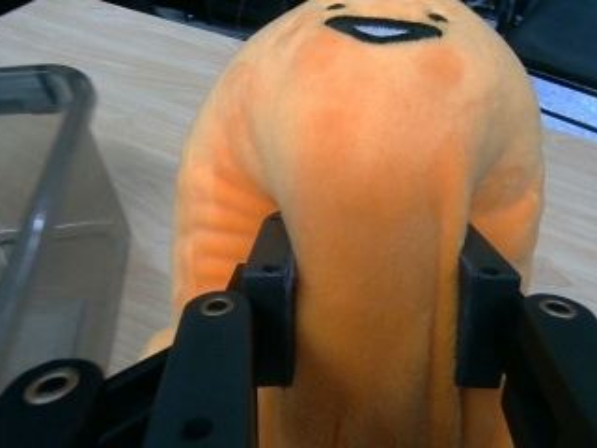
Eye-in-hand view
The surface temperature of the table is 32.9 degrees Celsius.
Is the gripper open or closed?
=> The gripper is open, with its jaws on either side of the plush toy.
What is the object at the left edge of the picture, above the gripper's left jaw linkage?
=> A clear plastic container
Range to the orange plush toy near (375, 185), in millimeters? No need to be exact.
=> Somewhere near 78 mm.
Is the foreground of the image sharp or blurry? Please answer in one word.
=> Sharp
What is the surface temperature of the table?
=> The surface temperature of the table is 32.9 degrees Celsius.
